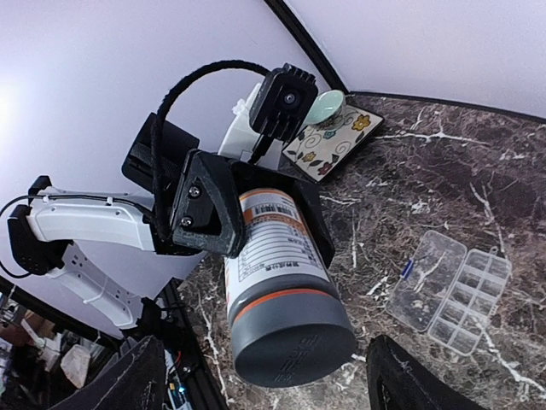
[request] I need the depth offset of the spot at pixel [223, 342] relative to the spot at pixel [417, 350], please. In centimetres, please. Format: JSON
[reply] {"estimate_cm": 21.5}
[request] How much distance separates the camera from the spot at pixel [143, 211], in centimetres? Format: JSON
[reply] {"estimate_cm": 31.5}
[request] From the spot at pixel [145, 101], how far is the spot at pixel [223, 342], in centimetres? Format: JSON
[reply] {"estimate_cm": 54.0}
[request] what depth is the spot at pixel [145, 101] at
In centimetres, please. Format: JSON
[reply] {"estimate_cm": 59.7}
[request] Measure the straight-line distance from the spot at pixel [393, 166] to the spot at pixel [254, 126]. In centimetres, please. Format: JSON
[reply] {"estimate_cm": 39.2}
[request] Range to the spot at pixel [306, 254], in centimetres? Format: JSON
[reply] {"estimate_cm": 13.1}
